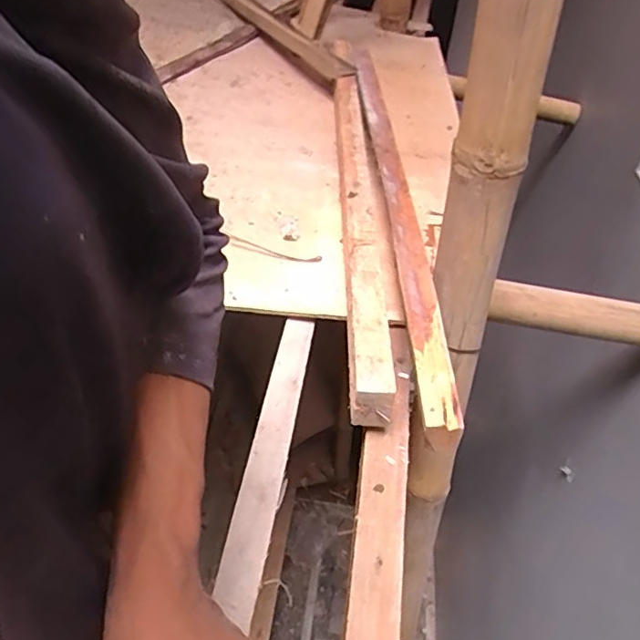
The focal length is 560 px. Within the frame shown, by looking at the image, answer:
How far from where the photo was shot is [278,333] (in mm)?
682

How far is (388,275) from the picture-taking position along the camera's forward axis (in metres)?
0.667

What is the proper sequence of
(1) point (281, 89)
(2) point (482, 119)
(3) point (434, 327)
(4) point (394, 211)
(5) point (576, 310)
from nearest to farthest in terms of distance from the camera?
(2) point (482, 119)
(3) point (434, 327)
(4) point (394, 211)
(5) point (576, 310)
(1) point (281, 89)

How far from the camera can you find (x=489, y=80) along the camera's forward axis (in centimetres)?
51.7

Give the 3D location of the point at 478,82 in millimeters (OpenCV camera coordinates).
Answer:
(148, -222, 524)

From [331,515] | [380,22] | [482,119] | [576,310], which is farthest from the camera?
[331,515]

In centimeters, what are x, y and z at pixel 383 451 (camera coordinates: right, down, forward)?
(6.2, 12.9, 55.1)

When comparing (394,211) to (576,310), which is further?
(576,310)

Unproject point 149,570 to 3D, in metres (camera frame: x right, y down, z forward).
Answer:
(-0.069, 0.101, 0.228)

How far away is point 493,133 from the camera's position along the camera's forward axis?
0.527 meters

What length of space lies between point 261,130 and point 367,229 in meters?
0.407

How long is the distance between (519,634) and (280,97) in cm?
132.4

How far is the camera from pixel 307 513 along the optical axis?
270.8 cm

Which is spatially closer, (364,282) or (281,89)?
(364,282)

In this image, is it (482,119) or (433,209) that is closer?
(482,119)

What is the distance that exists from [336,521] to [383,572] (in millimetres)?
2366

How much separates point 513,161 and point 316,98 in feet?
2.215

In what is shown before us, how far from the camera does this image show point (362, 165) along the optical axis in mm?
813

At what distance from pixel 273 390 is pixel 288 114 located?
63.1 cm

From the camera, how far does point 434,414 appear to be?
52.1 centimetres

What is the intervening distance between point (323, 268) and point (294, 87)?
0.597 meters

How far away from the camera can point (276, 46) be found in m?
1.281

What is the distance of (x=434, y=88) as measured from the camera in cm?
121.7
